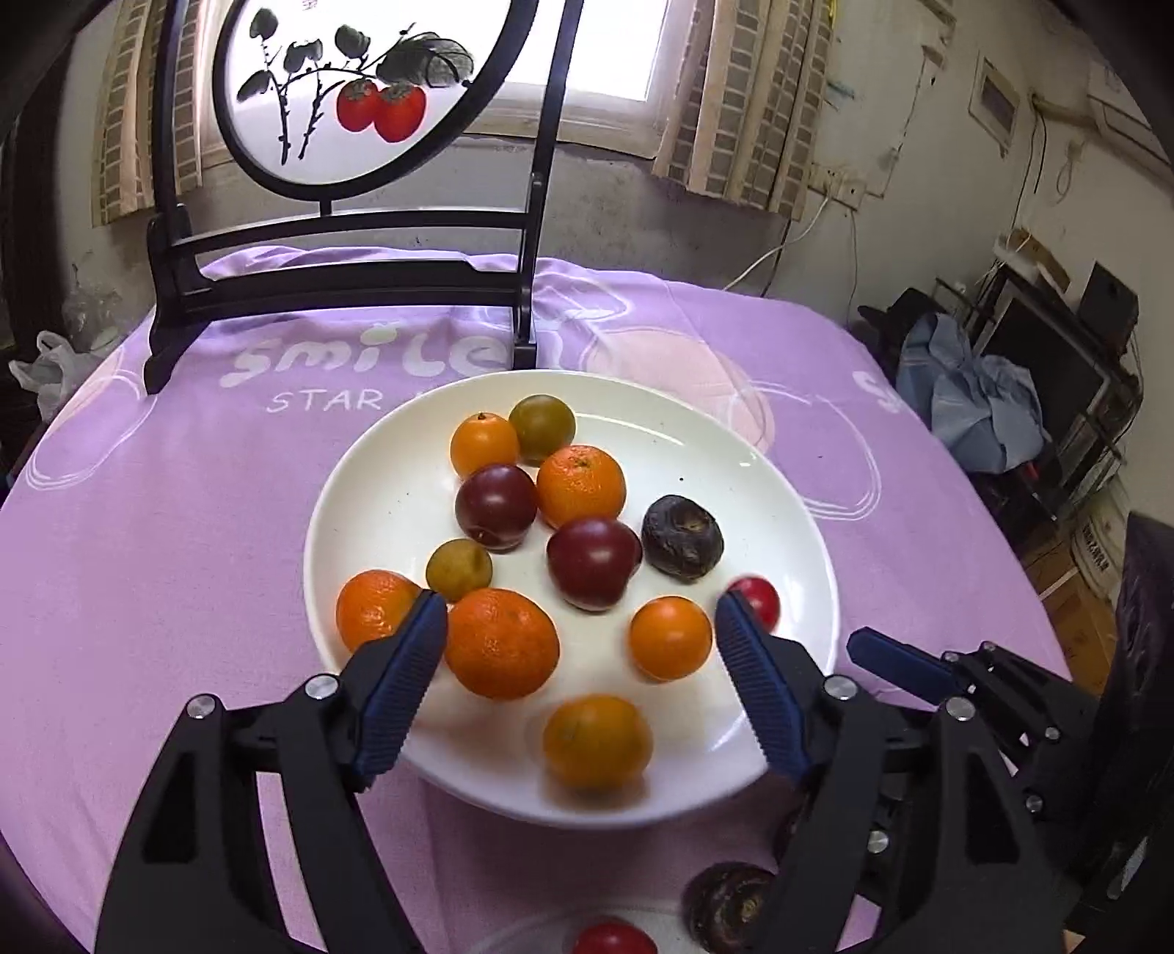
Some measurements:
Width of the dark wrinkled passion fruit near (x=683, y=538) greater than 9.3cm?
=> No.
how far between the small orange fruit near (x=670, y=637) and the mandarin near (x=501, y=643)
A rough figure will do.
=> 6cm.
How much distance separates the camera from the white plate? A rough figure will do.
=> 21cm.
